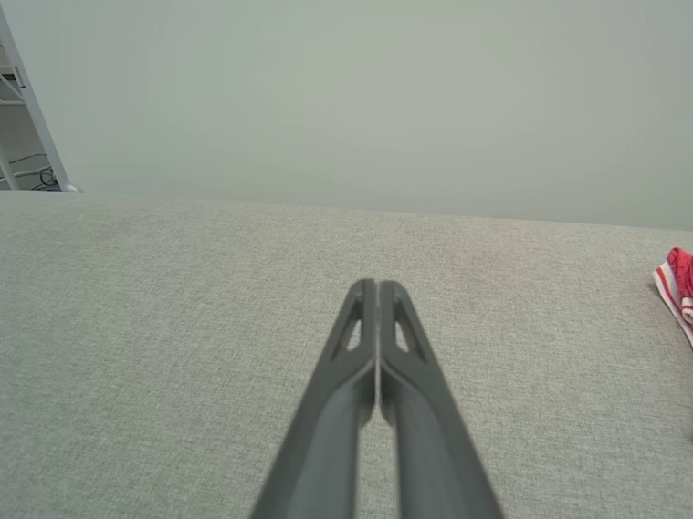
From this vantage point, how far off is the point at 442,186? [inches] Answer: 27.3 in
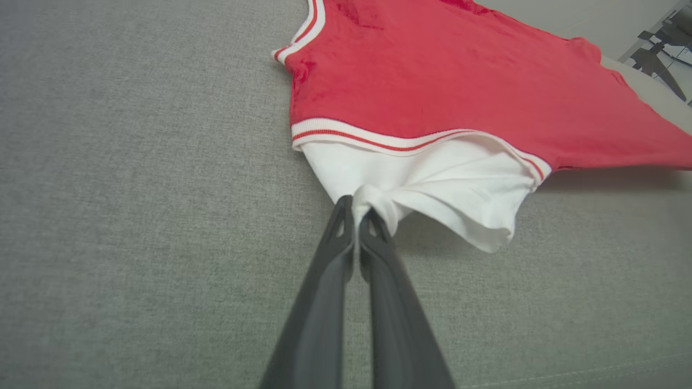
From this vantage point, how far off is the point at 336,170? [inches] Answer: 5.8 in
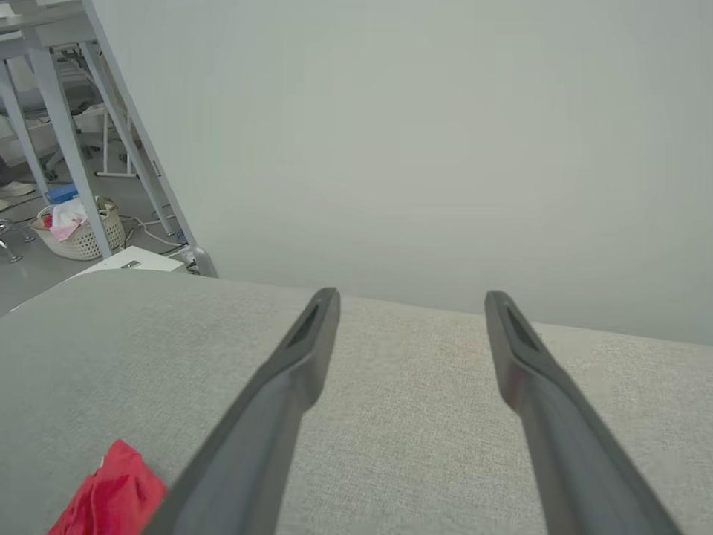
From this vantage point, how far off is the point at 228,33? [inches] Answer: 23.0 in
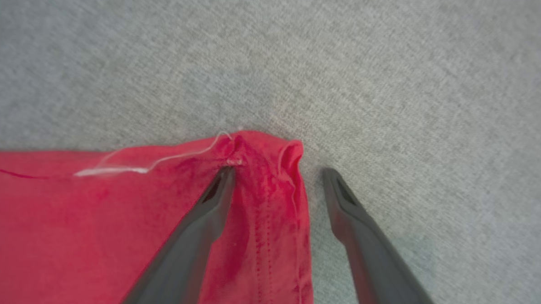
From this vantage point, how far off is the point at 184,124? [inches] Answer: 3.6 in
